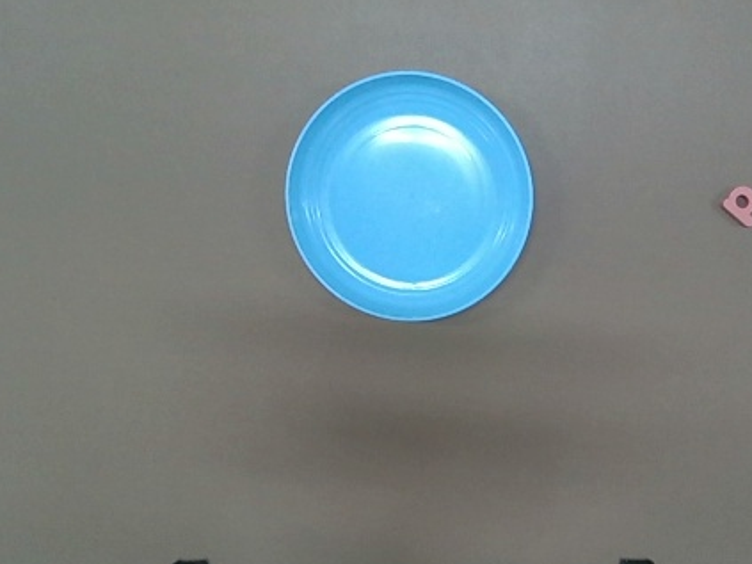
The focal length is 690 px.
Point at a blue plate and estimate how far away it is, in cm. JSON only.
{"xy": [409, 198], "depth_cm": 56.9}
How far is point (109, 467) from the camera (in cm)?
63.2
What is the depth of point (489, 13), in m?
0.542
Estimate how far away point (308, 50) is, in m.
0.550
